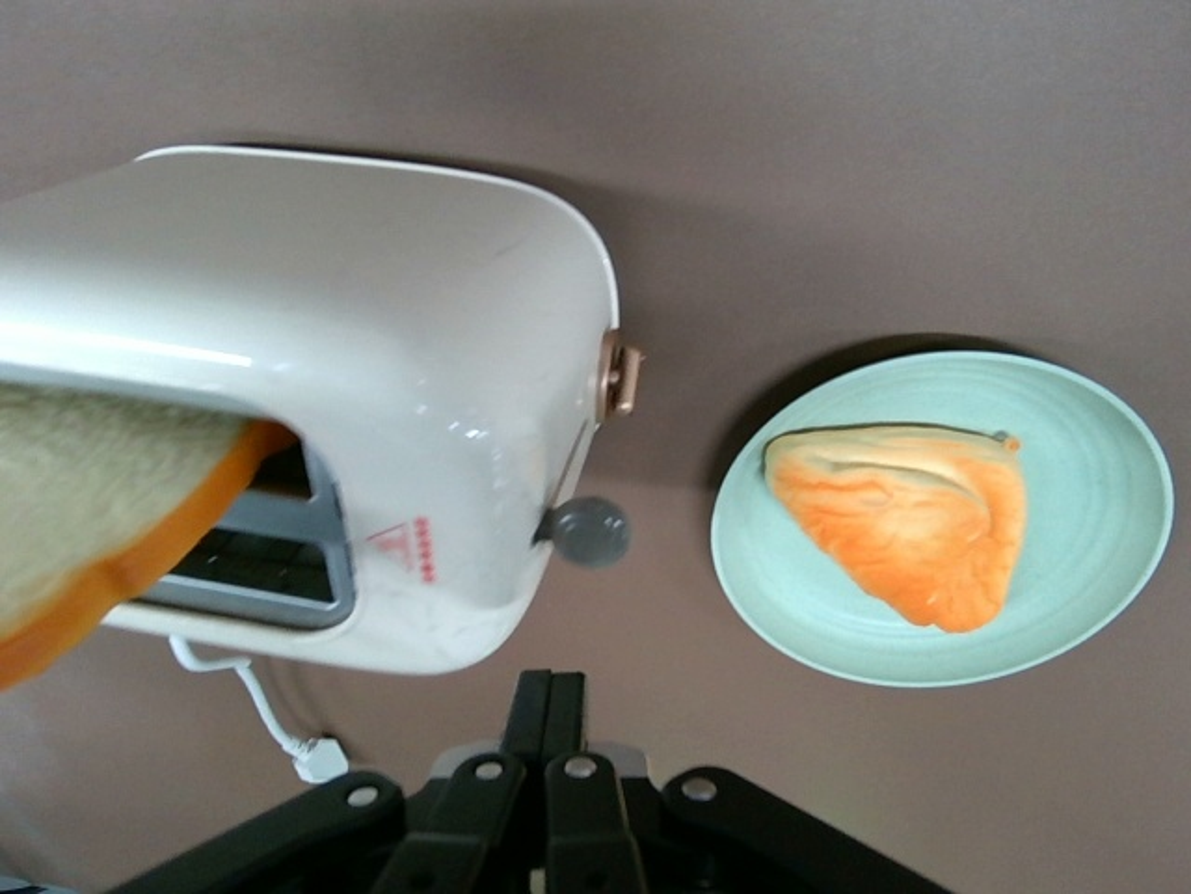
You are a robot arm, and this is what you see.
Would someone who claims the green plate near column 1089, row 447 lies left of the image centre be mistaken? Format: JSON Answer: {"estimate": "yes"}
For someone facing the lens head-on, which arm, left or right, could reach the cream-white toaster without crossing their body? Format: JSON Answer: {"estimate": "right"}
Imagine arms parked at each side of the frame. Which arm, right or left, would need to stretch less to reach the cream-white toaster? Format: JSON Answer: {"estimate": "left"}
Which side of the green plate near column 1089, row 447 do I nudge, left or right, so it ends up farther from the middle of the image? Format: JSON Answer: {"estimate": "left"}
